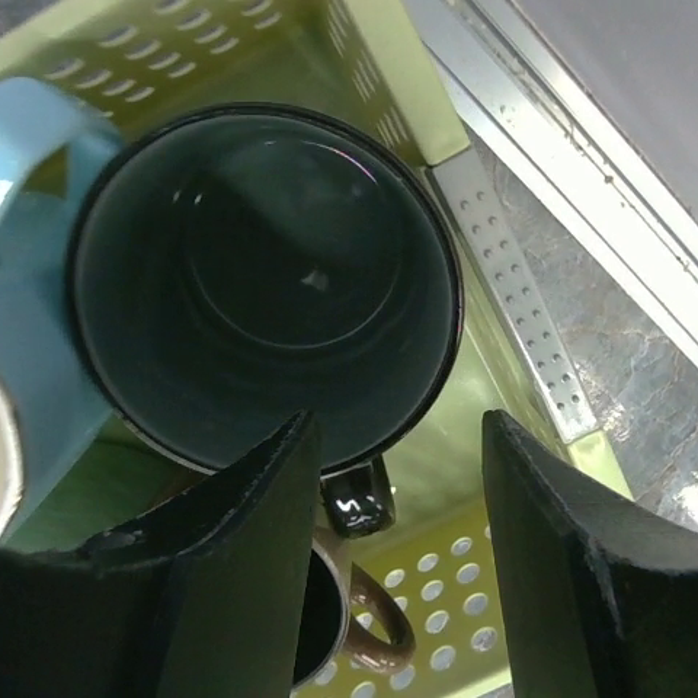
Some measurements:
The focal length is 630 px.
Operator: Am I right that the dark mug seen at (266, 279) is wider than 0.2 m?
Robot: no
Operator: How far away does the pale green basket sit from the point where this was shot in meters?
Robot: 0.166
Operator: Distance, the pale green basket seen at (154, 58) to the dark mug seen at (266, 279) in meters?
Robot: 0.065
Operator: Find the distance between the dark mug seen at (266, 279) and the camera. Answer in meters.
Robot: 0.178
